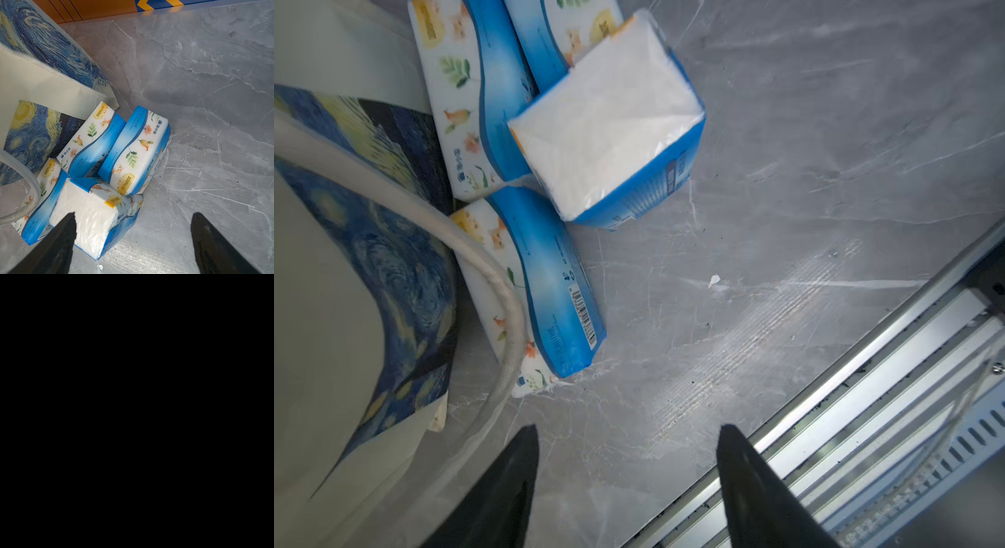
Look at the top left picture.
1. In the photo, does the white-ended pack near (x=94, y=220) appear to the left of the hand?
yes
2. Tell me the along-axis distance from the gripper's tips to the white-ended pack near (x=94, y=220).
2.6 in more.
